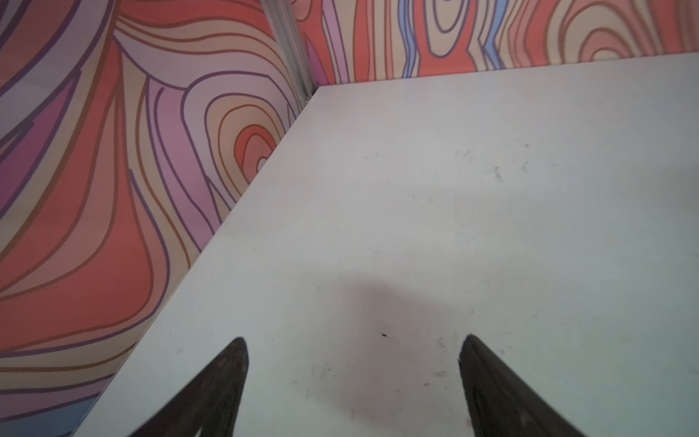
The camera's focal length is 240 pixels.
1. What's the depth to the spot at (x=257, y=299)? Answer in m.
0.234 metres
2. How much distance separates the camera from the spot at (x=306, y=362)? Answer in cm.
19.0 centimetres
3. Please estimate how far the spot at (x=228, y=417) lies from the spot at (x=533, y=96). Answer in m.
0.410 metres
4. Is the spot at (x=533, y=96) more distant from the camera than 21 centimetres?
yes
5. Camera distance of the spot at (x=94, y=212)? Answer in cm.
24.8 centimetres
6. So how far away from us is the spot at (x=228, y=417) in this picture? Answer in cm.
8.1 centimetres
